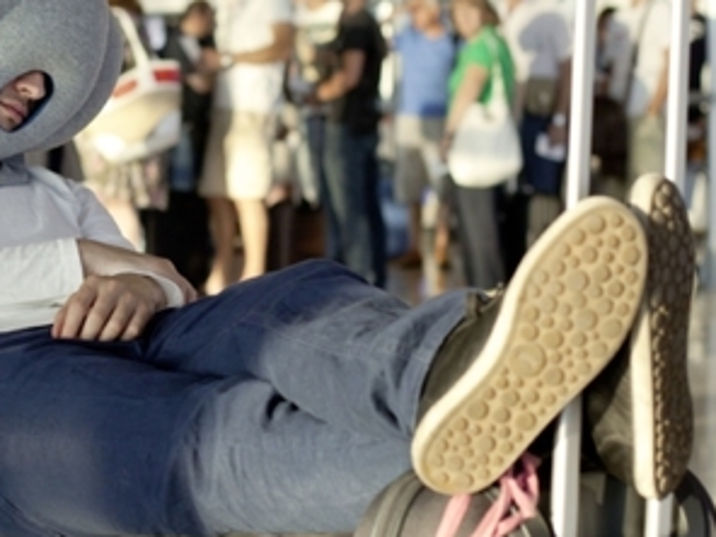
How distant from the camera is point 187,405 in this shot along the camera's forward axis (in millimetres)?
2486

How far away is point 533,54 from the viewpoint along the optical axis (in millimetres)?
10994

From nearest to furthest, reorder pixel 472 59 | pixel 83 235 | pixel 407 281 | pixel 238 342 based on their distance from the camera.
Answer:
pixel 238 342 → pixel 83 235 → pixel 472 59 → pixel 407 281

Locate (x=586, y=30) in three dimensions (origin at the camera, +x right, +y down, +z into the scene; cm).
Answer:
(21, -22, 222)

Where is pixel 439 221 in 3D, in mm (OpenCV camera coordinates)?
(485, -285, 14187)

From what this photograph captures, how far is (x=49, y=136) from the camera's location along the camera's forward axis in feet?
10.1

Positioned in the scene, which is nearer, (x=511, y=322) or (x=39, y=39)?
(x=511, y=322)

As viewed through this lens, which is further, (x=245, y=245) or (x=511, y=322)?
(x=245, y=245)

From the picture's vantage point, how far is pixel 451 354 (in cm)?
212

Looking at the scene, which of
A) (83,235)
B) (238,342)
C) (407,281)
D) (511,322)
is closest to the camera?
(511,322)

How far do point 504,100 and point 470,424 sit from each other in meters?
8.00

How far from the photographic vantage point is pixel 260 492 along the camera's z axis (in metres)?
2.39

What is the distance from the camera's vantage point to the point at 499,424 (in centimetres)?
203

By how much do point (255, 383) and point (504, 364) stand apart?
514 millimetres

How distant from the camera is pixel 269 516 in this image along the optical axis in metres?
2.39

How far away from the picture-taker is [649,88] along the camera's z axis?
11.3m

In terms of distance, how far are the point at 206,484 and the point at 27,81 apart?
81cm

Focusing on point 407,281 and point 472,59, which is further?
point 407,281

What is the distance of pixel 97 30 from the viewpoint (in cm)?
306

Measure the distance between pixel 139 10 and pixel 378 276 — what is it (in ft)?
6.24

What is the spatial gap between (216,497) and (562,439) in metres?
0.49

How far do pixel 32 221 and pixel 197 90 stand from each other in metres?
7.38

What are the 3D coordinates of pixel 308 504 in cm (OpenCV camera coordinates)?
(-5, 23, 235)
